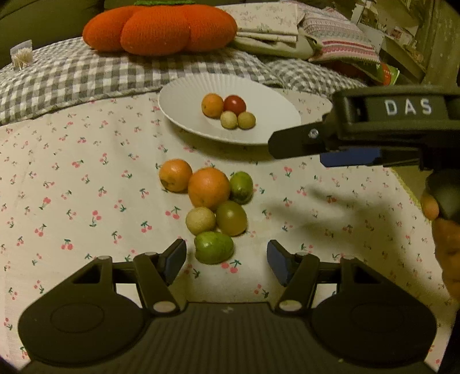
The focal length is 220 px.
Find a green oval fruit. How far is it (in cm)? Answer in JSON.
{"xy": [230, 215], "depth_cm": 19.1}
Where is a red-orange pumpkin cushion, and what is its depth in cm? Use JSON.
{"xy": [158, 30], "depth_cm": 27.9}
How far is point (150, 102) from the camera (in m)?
0.318
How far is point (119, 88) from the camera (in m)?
0.310
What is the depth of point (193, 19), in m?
0.304
